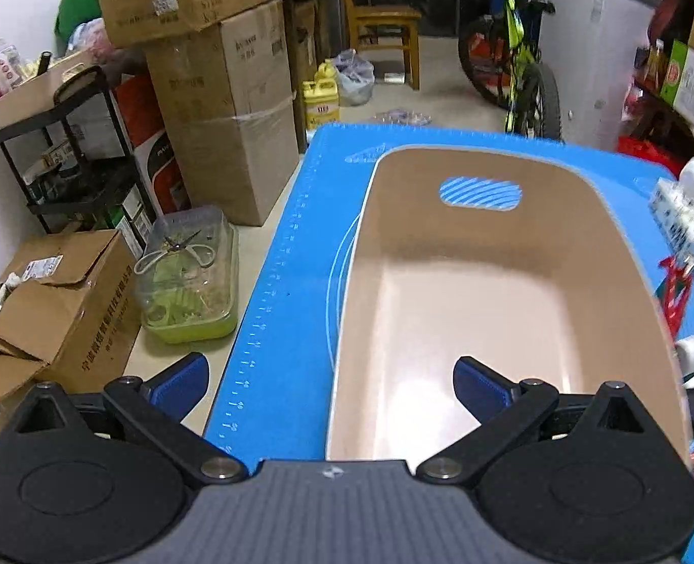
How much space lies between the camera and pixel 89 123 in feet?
2.524

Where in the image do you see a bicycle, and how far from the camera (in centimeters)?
(520,54), 95.8 centimeters

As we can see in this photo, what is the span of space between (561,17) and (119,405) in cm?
195.0

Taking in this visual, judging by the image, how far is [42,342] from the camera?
55.4 centimetres

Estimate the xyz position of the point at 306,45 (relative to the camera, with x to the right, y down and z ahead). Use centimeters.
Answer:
(-16.1, -96.9, 132.0)

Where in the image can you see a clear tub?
(191, 282)

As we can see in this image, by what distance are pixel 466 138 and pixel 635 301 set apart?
41.8cm

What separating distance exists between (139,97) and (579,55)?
1632 mm

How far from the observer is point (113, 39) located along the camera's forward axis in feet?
1.998

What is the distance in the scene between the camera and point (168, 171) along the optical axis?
1.005 meters

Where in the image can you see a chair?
(383, 23)

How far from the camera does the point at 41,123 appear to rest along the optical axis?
55.8cm

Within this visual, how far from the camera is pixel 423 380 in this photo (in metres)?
0.289

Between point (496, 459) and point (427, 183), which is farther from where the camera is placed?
point (427, 183)

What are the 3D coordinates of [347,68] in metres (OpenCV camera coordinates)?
(0.008, -1.023, 1.599)

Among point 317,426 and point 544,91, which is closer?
point 317,426

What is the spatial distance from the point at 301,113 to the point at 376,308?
1143mm

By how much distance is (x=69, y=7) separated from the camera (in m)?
0.665

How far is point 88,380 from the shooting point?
0.646 m

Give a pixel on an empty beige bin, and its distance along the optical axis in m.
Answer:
[500,302], 0.337 m

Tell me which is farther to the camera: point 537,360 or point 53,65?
point 53,65

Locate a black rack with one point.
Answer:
(75, 160)
